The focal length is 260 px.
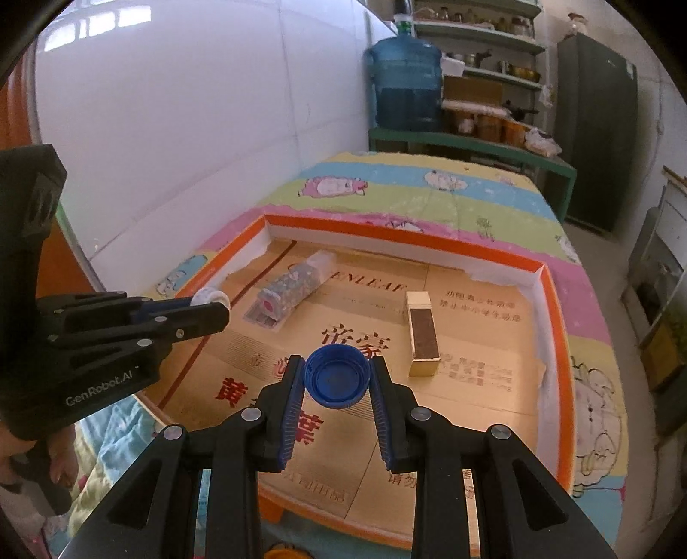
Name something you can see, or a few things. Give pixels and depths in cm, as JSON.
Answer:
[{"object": "gold box", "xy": [423, 334], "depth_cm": 15.9}, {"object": "blue cap", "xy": [337, 377], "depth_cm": 11.9}]

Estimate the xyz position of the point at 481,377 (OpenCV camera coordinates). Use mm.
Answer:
(95, 55, 152)

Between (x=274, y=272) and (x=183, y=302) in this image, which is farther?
(x=274, y=272)

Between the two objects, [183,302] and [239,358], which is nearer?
[183,302]

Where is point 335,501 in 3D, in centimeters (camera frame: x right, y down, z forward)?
(-0.2, 11.0, 11.0)

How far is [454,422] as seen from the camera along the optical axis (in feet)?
0.439

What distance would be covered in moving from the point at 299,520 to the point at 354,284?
183 mm

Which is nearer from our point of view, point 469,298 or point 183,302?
point 183,302

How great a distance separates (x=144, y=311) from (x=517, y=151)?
40.63 inches

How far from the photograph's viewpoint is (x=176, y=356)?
0.184m

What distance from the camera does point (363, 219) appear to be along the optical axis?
321 millimetres

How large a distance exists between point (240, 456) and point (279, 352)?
0.126 metres

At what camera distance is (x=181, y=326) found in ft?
0.402

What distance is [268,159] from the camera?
416 millimetres

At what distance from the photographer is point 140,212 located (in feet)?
0.757

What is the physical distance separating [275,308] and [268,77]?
42.5 cm

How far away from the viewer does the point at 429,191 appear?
0.383 meters

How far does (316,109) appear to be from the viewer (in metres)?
0.509
